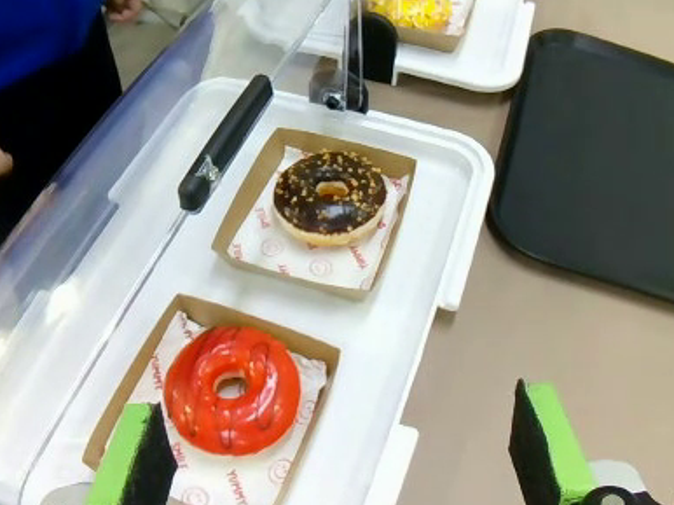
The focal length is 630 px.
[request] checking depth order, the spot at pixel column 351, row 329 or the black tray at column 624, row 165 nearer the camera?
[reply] the spot at pixel column 351, row 329
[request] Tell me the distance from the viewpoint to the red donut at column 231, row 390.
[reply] approx. 43.1 cm
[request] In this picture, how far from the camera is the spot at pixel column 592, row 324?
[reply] approx. 48.2 cm
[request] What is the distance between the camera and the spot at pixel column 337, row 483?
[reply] approx. 40.5 cm
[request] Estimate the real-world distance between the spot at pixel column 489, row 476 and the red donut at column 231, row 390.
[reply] approx. 18.9 cm
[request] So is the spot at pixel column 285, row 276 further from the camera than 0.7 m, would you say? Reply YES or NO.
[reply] NO
